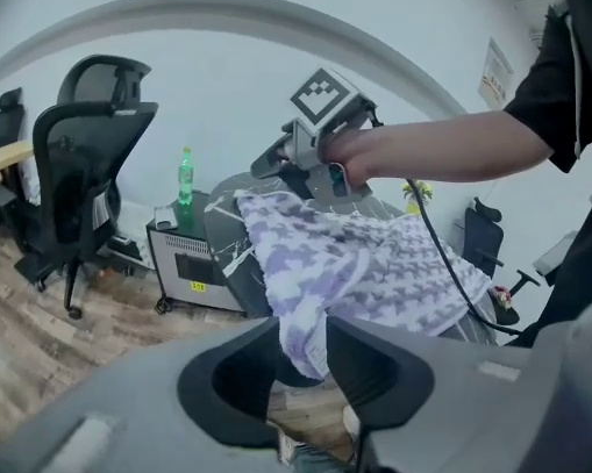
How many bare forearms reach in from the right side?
one
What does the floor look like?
wood planks
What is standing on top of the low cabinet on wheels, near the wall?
a green bottle
Of the green bottle located at (186, 179) and the spot at (443, 219), which is a longer way from the camera?
The spot at (443, 219)
